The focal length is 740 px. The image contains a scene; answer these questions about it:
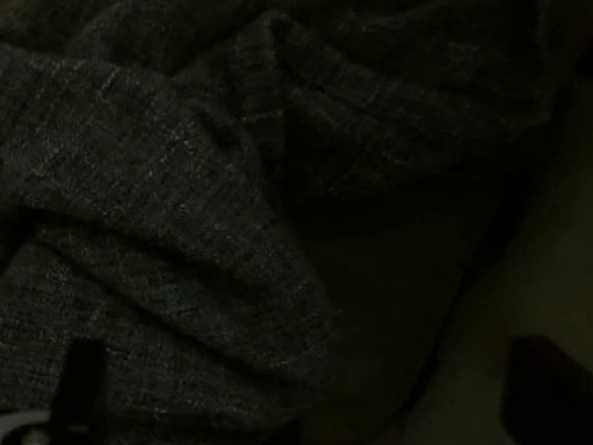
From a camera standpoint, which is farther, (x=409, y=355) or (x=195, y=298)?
(x=409, y=355)

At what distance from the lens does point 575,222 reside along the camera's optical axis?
1.808 ft

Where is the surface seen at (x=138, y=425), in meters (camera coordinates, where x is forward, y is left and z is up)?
(0.501, 0.109, -0.142)

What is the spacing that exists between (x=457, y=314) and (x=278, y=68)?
24.9 cm

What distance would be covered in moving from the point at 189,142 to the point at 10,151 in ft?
0.374

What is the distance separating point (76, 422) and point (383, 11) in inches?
18.91

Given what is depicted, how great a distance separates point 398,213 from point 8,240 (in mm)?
302

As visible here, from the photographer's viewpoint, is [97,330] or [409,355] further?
[409,355]

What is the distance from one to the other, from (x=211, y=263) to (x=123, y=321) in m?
0.071

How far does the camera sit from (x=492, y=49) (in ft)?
1.802

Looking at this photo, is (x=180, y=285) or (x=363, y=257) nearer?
(x=180, y=285)

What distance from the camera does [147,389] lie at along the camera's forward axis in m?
0.470

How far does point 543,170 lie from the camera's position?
60.4cm

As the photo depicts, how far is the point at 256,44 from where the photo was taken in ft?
1.759

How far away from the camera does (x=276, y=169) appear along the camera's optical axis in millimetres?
560

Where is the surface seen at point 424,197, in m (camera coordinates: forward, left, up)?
(0.609, -0.097, 0.019)

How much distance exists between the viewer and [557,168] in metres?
0.586

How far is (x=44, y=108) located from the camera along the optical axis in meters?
0.460

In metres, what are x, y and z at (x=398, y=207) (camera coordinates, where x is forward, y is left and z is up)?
(0.611, -0.078, 0.011)

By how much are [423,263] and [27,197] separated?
32.2 cm

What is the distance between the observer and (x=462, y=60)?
549 mm
